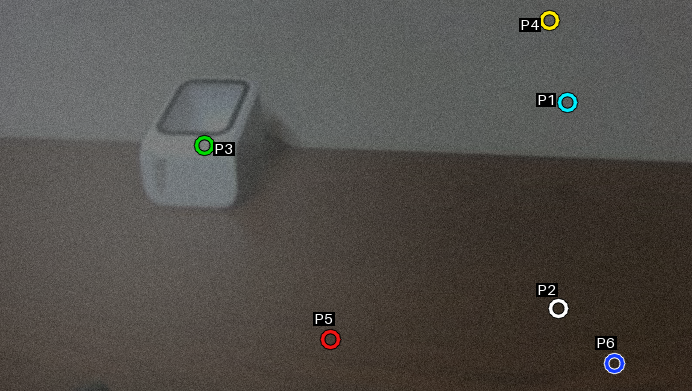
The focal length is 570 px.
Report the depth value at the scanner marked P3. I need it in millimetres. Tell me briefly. The depth is 492 mm.
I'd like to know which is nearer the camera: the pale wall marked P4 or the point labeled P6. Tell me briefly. The point labeled P6 is closest.
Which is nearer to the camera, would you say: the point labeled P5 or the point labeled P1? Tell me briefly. The point labeled P5 is the nearer one.
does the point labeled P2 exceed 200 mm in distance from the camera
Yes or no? yes
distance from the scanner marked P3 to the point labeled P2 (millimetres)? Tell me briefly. That's roughly 312 mm.
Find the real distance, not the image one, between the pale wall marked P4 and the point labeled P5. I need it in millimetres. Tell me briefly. Just about 356 mm.
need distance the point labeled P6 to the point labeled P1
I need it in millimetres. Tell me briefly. It's about 302 mm.
